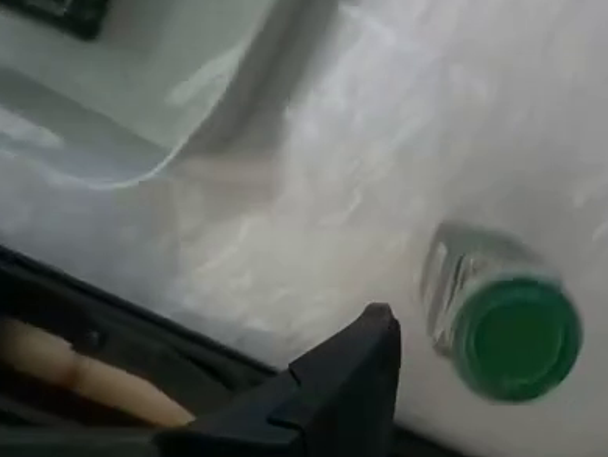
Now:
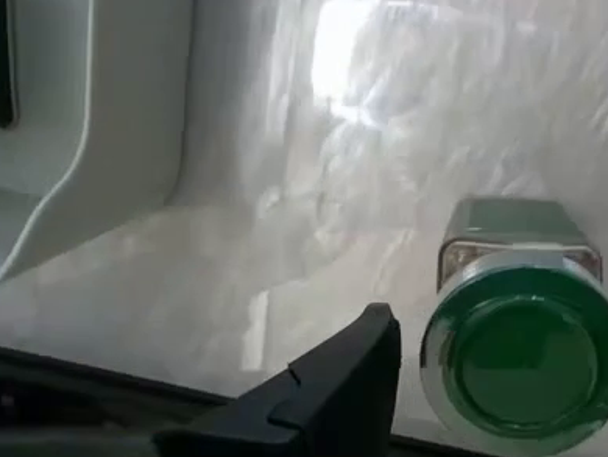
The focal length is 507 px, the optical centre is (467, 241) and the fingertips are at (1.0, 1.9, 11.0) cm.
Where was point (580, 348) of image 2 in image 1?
[554, 334]
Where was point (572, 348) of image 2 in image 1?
[549, 334]
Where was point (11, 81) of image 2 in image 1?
[109, 5]
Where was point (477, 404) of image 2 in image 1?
[484, 362]
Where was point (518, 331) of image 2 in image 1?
[515, 319]
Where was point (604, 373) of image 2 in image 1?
[564, 351]
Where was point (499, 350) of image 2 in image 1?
[503, 331]
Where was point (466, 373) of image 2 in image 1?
[479, 343]
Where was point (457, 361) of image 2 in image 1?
[475, 335]
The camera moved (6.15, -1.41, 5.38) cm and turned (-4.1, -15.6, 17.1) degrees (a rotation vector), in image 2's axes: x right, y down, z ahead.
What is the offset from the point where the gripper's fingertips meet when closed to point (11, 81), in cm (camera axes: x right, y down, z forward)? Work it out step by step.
In image 1: (109, 5)
Lens distortion: small
With the camera's turn undone = (109, 5) rotated by (4.1, 15.6, -17.1) degrees = (230, 83)
Disparity in x = 230 - 11 = 219 px
Pixels from centre = 230 - 467 = -237 px
Depth = (focal length * move right - pixels from centre * move ahead) / disparity = (507 * 6.15 - (-237) * 5.38) / 219 = (3118.05 - (-1275.06)) / 219 = 4393.11 / 219 = 20.1 cm
Right of the camera: about -18.4 cm
Down from the camera: about -6.4 cm
From the fingertips = (right, down, depth) - fingertips = (-18.4, -6.4, 20.1) - (1.0, 1.9, 11.0) = (-19.4, -8.3, 9.1) cm
Between the fingers? no
